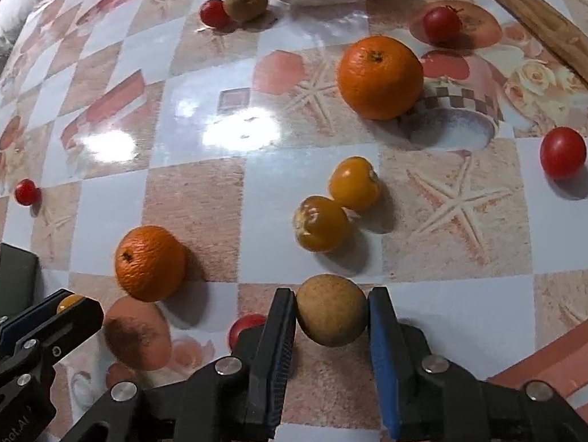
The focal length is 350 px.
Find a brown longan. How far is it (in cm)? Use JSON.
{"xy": [331, 315], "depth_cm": 10.9}
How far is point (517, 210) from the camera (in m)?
0.14
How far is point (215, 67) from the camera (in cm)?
19.3
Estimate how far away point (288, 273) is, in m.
0.15
